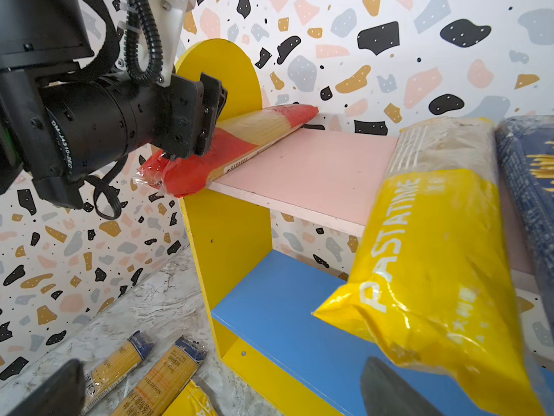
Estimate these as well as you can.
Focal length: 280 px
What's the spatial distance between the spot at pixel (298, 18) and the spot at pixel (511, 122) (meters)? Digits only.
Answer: 0.343
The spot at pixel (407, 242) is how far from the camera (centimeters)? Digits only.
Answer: 17.0
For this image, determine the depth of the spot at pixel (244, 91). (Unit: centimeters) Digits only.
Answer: 44.1
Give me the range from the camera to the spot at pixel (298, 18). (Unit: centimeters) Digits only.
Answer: 49.5
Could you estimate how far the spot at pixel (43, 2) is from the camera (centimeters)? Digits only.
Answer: 12.4
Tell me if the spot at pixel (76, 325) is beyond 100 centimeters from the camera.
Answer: no
